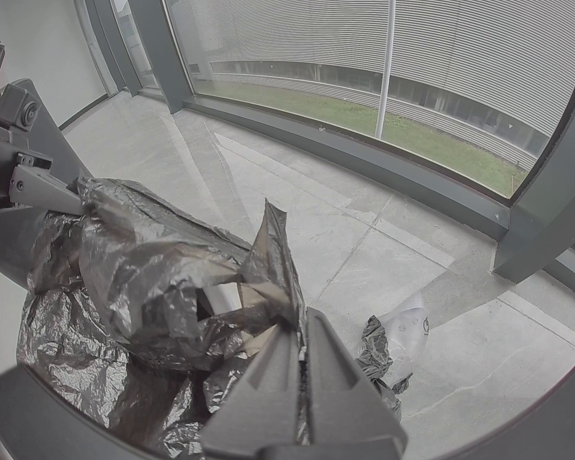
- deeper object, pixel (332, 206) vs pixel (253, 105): Pixel (253, 105).
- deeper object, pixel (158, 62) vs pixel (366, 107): Pixel (158, 62).
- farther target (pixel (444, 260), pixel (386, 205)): Pixel (386, 205).
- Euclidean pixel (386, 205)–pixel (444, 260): 15.8 cm.
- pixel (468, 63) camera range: 19.5 cm.
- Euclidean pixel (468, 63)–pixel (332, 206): 38.0 cm.
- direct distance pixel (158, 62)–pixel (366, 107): 102.7 cm.
